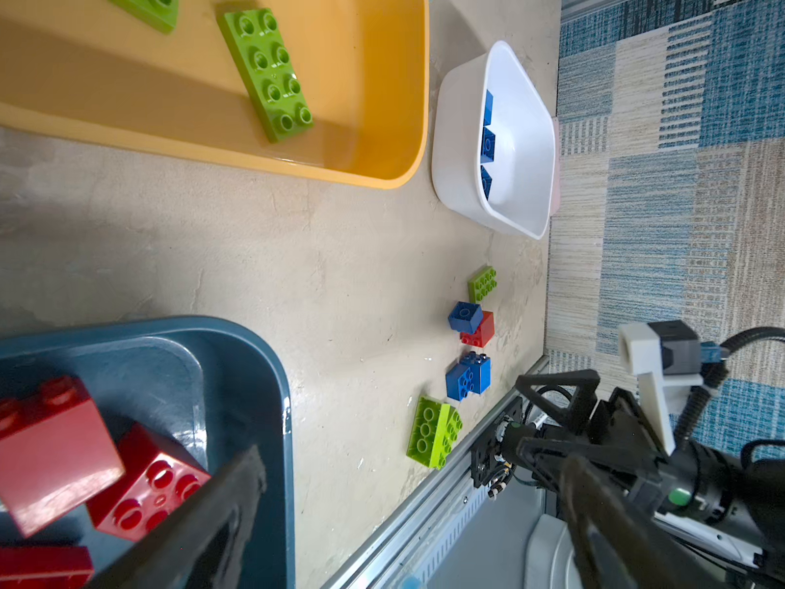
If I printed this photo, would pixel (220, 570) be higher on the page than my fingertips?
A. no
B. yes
A. no
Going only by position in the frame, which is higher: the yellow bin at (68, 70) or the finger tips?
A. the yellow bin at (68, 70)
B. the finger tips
A. the yellow bin at (68, 70)
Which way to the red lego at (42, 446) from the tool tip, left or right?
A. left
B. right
A. left
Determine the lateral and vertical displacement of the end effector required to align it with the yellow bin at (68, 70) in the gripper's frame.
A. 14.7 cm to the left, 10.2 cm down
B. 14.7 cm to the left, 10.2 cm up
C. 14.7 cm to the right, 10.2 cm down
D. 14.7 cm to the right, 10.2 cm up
B. 14.7 cm to the left, 10.2 cm up
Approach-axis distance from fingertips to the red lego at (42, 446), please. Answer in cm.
2.1 cm
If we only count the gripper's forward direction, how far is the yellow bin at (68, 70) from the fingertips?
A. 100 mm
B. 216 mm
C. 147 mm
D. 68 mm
A. 100 mm
